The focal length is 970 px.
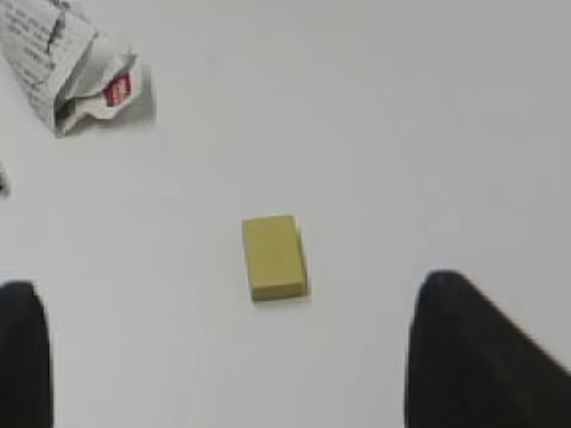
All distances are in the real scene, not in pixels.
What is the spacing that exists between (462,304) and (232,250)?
0.284 meters

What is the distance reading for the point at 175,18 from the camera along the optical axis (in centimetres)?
46.5

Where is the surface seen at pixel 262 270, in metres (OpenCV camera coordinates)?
(-0.009, 0.022, 0.376)

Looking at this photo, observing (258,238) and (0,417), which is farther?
(258,238)

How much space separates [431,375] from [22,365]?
0.045 m

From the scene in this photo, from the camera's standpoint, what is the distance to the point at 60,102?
0.418m

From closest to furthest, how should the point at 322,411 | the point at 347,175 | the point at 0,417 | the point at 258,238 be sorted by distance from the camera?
the point at 0,417 → the point at 322,411 → the point at 258,238 → the point at 347,175

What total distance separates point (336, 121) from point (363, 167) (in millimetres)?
28

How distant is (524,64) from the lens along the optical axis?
0.451m

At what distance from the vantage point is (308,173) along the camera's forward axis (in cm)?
41.4

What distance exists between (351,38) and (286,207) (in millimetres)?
102

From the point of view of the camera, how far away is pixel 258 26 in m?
0.463

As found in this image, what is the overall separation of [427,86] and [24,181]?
18.4 cm

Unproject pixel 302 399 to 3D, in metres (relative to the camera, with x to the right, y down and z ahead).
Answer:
(0.006, 0.067, 0.358)

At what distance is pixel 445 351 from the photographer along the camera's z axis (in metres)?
0.105

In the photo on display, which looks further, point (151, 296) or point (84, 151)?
point (84, 151)

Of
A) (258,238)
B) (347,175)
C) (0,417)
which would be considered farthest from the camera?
(347,175)

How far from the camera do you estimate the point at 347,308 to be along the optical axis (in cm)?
37.9

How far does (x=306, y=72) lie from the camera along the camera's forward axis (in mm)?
447

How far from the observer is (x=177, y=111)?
43.2 cm

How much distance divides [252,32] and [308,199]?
100 millimetres

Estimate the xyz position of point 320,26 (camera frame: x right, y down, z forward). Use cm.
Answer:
(1.7, -9.0, 46.4)
